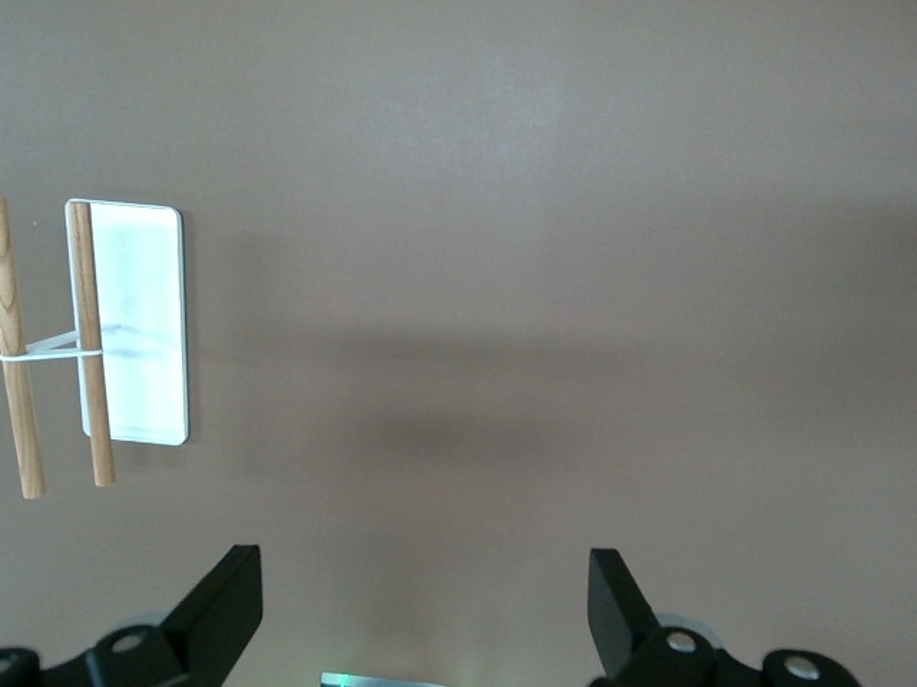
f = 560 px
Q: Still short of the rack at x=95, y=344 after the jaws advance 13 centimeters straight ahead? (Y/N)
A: Y
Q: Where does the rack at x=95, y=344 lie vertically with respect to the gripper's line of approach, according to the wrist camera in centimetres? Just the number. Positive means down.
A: -4.2
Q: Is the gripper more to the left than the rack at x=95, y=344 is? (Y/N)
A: N
